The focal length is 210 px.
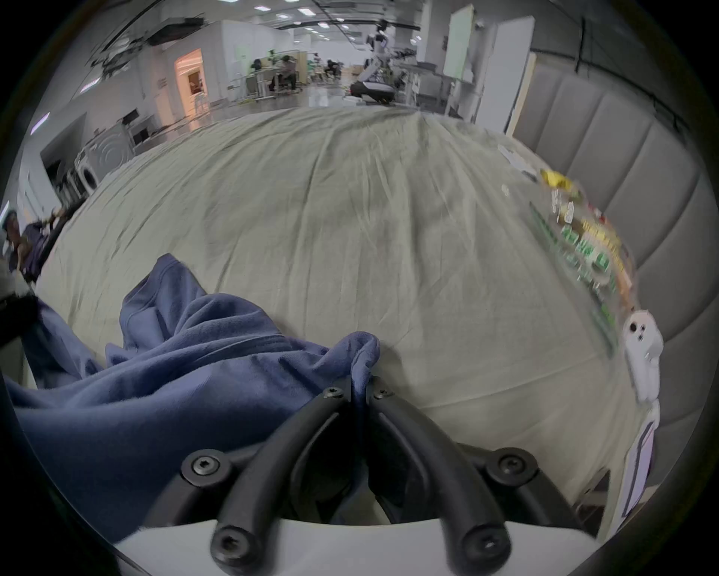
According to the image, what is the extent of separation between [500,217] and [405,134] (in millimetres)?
265

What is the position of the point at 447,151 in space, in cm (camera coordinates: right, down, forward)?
(15.7, -24.5, 31.1)

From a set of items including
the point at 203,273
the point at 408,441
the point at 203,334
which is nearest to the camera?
the point at 408,441

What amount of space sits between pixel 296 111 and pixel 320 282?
60.5 cm

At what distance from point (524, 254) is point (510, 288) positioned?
6.2 centimetres

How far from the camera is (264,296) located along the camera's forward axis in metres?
0.145

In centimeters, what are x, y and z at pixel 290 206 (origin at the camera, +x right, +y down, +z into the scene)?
(-7.0, -8.2, 19.8)

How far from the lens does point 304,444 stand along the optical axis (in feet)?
0.182

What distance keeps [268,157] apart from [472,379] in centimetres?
36.7

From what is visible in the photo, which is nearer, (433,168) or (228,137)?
(433,168)

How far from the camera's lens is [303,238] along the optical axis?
6.92 inches

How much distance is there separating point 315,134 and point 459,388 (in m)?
0.425

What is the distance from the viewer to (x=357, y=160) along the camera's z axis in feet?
0.847

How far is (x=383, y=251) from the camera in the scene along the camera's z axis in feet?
0.564

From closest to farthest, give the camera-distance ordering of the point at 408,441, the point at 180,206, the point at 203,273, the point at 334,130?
the point at 408,441
the point at 203,273
the point at 180,206
the point at 334,130

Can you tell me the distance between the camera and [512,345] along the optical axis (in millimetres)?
133

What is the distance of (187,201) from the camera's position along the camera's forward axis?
208 millimetres

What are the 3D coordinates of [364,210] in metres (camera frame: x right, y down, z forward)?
(0.004, -0.075, 0.199)

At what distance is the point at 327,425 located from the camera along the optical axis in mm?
67

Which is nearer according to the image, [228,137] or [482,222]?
[482,222]

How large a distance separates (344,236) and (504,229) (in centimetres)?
18.3

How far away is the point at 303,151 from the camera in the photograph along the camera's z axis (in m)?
0.275

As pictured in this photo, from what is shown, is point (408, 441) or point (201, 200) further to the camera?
point (201, 200)
